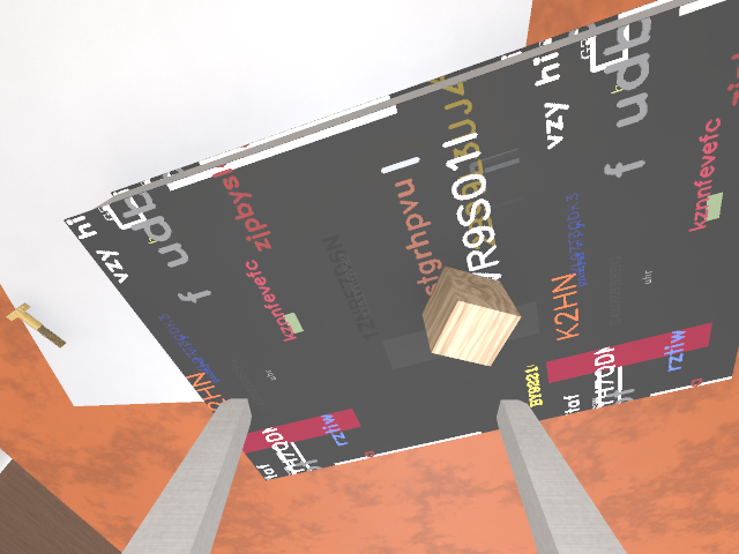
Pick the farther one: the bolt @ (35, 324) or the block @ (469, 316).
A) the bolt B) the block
A)
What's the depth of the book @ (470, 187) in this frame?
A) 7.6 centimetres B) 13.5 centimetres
B)
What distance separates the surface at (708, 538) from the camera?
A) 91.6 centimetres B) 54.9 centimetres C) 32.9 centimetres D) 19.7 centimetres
C)
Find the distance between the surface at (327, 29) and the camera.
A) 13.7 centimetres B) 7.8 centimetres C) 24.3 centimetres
A)
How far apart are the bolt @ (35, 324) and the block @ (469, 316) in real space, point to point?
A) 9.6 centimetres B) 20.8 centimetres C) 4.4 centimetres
B)
